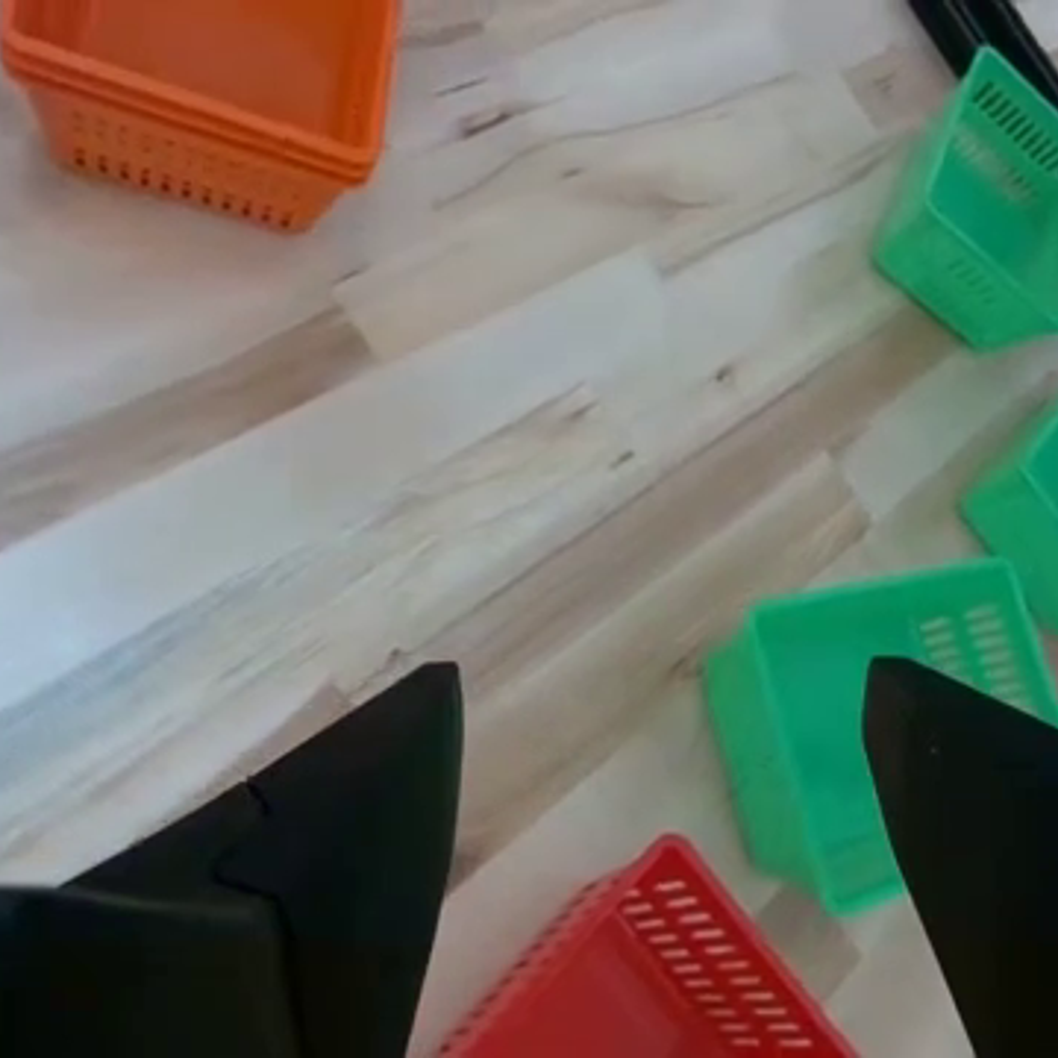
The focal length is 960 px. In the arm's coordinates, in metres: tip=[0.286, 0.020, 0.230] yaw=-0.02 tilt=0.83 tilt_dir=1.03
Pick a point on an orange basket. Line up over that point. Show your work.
Orange basket: at (236, 60)
Where the gripper would land: (260, 817)
Offset right in the image ≈ -0.043 m
Offset up in the image ≈ 0.282 m
Image right, in the arm's axes = (cos(yaw), sin(yaw)) = (cos(-0.02), sin(-0.02)) = (1.000, -0.020)
Image up, in the arm's axes = (-sin(yaw), cos(yaw)) = (0.020, 1.000)
Move = offset right × image right + offset up × image up = -0.043 × (1.000, -0.020) + 0.282 × (0.020, 1.000) = (-0.037, 0.283) m
Target = tip + move = (0.286, 0.020) + (-0.037, 0.283) = (0.249, 0.303) m
Distance to move = √((-0.037)² + 0.283²) = 0.285 m
Lined up before moving (within 0.02 m)? 0.285 ≥ 0.02, so no
